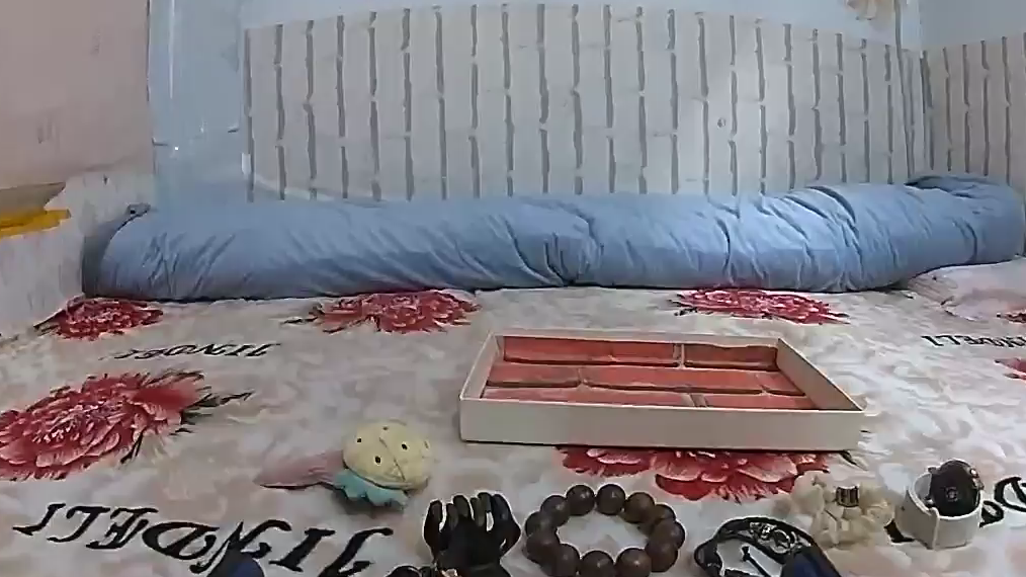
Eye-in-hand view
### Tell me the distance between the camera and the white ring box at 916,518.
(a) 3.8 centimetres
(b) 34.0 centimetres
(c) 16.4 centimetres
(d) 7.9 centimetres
b

